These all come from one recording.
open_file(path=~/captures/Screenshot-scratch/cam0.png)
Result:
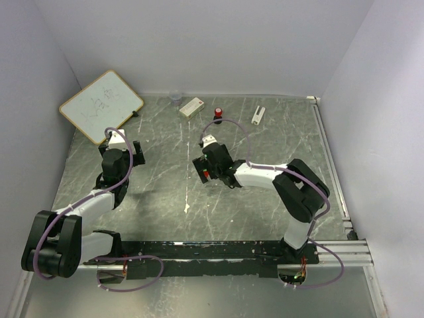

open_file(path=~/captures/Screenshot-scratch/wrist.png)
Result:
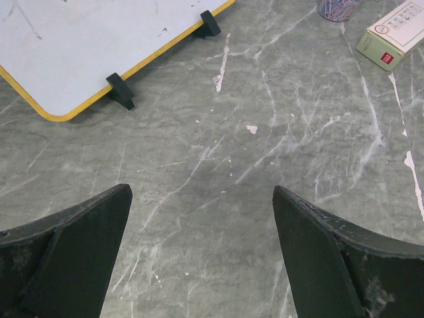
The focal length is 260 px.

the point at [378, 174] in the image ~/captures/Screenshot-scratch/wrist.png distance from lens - 27.6 centimeters.
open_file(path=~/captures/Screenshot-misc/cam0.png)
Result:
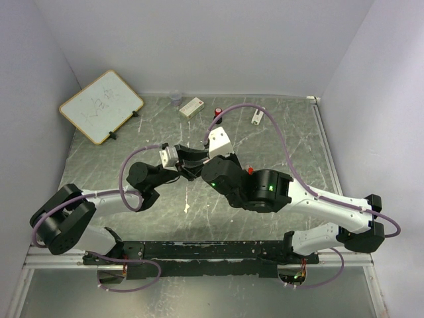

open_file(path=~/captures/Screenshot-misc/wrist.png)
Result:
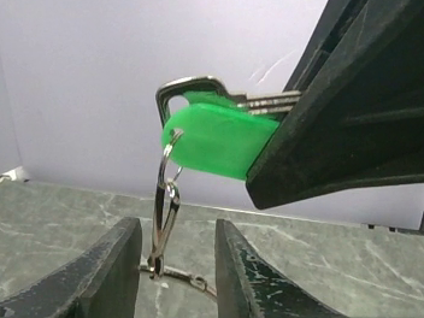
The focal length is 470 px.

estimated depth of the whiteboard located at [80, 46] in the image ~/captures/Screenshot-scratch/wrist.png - 26.7 centimeters.
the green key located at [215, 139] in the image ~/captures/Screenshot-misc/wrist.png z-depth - 13.1 centimeters.
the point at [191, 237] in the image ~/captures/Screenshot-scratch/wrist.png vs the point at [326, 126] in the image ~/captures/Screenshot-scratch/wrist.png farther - The point at [326, 126] in the image ~/captures/Screenshot-scratch/wrist.png.
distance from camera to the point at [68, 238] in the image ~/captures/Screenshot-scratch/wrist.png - 8.7 centimeters.
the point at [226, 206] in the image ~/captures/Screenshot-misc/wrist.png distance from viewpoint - 73.9 centimeters.
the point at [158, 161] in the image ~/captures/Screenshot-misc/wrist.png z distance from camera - 80.0 centimeters.
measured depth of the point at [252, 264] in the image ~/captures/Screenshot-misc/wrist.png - 10.4 centimeters.
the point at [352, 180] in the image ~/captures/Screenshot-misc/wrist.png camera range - 13.6 centimeters.
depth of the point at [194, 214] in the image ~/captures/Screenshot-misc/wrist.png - 71.1 centimeters.
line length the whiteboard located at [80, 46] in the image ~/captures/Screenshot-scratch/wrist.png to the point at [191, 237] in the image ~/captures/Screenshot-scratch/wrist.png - 22.5 centimeters.
